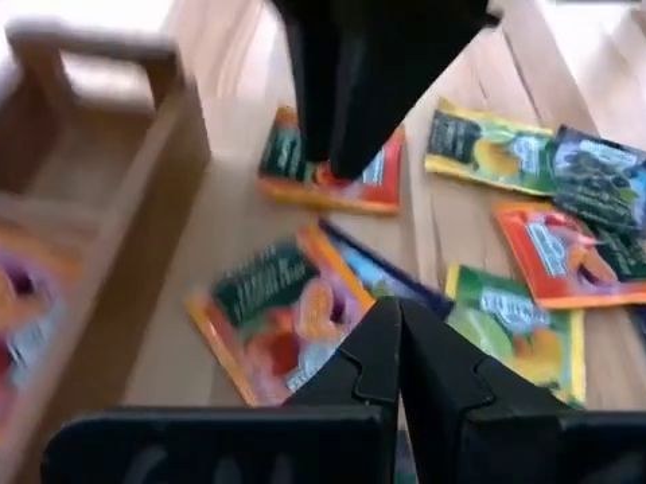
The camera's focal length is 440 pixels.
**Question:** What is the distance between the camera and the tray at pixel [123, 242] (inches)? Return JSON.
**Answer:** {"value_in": 6.4}

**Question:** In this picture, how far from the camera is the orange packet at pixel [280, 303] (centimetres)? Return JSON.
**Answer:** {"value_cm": 18.6}

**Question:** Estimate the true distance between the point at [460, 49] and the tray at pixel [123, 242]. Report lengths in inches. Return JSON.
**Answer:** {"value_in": 5.5}

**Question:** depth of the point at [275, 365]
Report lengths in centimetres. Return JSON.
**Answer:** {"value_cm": 17.5}

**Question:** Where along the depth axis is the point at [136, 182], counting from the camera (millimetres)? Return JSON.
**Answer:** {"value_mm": 171}

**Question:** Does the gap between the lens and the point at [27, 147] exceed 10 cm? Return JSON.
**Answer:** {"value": true}

